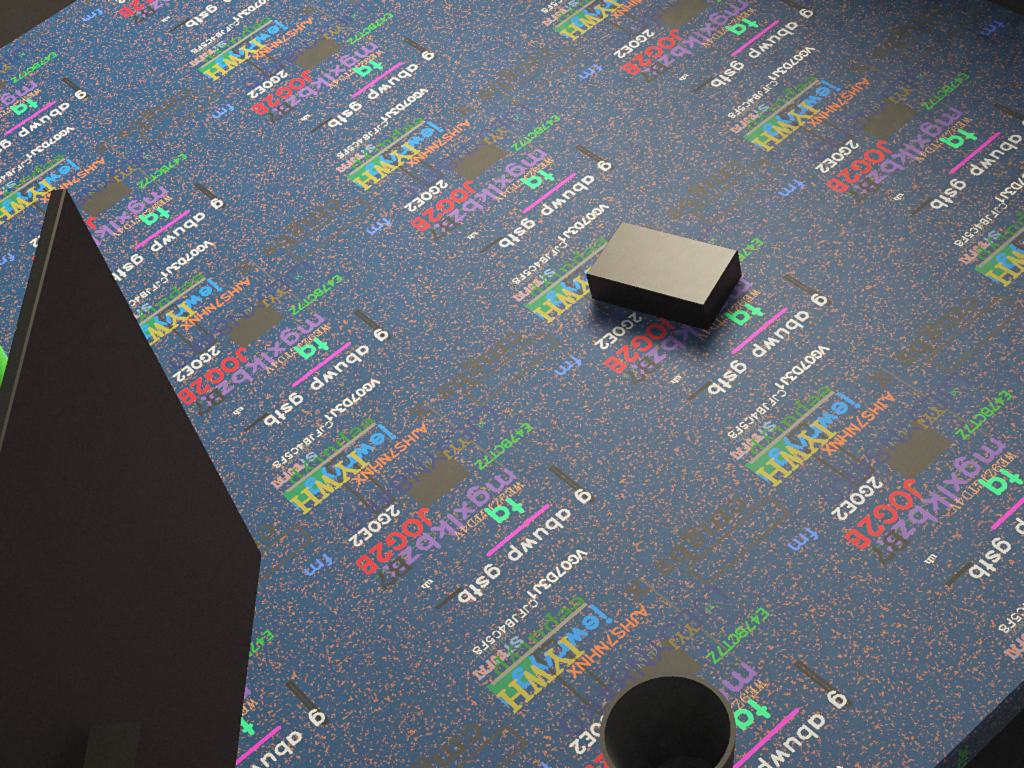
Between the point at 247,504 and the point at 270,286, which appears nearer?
the point at 247,504

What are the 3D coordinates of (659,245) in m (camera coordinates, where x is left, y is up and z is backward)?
(-0.109, 0.102, -1.309)

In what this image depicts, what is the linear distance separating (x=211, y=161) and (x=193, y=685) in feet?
2.18

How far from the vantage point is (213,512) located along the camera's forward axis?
3.395 feet

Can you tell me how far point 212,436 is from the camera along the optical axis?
4.311 feet

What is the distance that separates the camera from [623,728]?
3.357 feet

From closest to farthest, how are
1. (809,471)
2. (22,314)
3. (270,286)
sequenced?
(22,314)
(809,471)
(270,286)

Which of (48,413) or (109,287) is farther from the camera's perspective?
(109,287)

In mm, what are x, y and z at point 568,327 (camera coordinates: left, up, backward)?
(-42, 42, -1313)

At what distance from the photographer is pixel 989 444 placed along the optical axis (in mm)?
1168

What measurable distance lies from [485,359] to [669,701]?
0.36 meters

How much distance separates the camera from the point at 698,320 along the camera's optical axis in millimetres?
1278

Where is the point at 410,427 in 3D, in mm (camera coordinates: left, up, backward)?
(73, -31, -1280)

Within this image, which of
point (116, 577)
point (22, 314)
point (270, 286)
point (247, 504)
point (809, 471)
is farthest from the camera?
point (270, 286)

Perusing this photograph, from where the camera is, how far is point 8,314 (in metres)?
1.45

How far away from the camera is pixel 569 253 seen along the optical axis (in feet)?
4.47

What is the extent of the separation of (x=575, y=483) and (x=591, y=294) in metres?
0.17

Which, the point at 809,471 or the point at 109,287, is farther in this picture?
the point at 809,471

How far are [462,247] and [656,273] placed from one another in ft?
0.58

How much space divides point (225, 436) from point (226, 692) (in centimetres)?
32.8

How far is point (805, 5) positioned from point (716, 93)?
125 millimetres

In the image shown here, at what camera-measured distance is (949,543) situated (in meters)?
1.12

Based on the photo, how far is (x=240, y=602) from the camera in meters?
1.06
